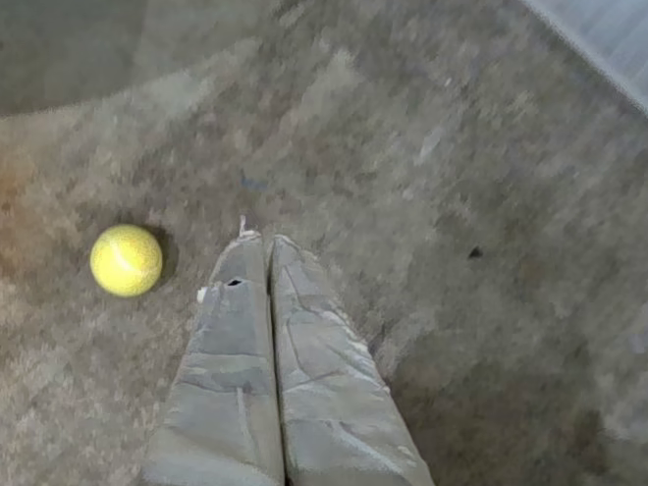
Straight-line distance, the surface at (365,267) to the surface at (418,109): one hundred seventy-six millimetres.
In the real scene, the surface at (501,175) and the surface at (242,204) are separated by two hundred sixty-nine millimetres, point to point.
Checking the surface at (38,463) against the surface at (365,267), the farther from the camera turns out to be the surface at (365,267).
